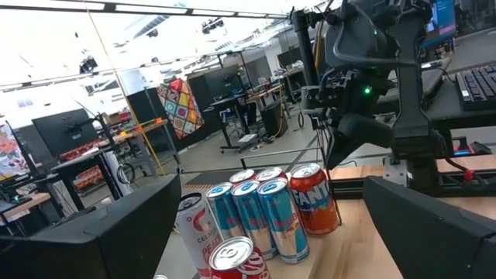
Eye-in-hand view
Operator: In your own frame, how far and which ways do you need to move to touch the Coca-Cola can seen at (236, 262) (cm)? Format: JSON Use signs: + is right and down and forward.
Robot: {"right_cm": -2.5, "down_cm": 16.3, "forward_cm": 11.6}
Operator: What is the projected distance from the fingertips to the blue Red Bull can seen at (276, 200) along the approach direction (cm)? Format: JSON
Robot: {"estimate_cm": 23.4}
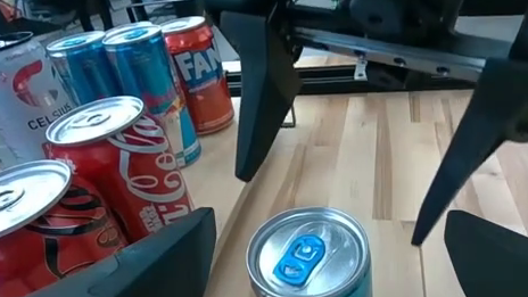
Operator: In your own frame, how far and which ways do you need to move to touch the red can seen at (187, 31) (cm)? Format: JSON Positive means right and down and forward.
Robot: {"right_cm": -12.4, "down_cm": -5.1, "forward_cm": 29.9}
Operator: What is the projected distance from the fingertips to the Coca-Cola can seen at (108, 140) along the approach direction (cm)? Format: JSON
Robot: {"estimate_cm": 9.0}
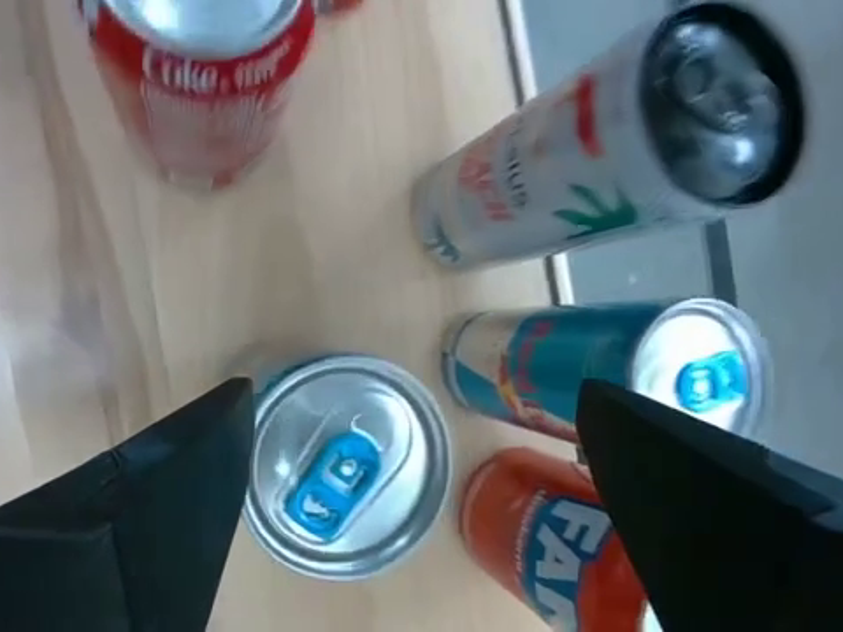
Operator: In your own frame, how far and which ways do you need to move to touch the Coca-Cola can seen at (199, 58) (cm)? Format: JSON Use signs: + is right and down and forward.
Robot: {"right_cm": -5.5, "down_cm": -6.5, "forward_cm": 5.7}
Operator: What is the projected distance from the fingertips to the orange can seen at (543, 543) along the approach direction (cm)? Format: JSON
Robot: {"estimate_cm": 7.4}
